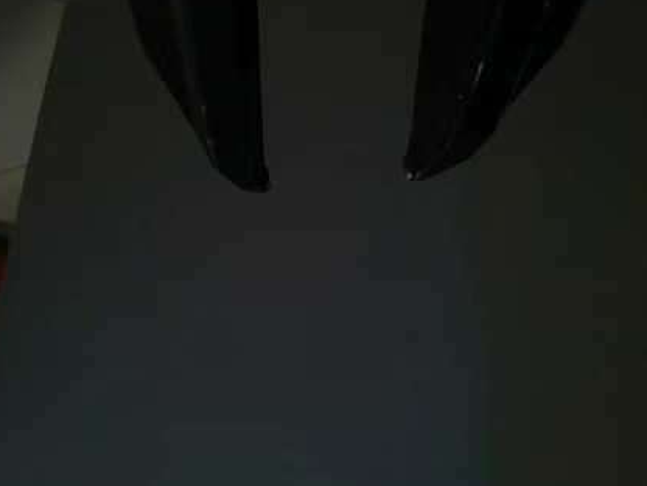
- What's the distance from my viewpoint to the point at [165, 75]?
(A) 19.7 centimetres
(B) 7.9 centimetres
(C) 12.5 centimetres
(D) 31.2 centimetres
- B
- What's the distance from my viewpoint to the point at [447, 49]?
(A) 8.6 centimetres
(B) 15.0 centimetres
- A
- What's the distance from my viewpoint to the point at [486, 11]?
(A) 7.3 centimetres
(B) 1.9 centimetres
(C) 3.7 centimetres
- A
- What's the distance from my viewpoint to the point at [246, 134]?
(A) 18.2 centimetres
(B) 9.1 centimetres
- B
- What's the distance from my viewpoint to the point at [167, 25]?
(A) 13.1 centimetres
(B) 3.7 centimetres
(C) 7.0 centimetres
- C
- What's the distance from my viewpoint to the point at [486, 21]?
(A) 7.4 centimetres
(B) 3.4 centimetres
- A
